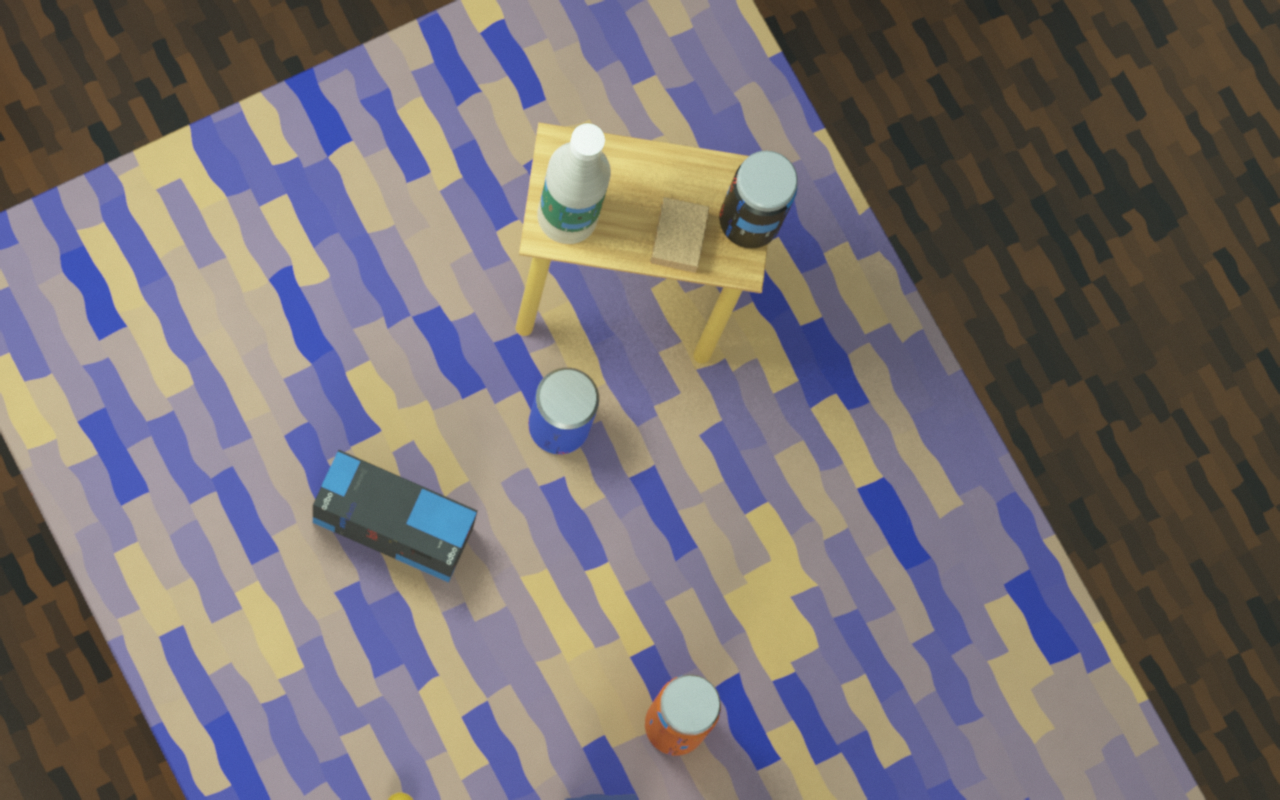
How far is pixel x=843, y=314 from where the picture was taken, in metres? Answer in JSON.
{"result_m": 3.55}
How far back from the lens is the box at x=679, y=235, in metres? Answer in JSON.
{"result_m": 3.20}
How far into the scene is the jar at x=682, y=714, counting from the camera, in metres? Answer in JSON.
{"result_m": 3.28}
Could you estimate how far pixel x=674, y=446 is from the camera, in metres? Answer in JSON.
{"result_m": 3.49}
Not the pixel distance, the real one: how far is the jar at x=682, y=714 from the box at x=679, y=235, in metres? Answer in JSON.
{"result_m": 0.48}
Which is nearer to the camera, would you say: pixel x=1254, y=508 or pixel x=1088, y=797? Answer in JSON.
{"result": "pixel x=1088, y=797"}
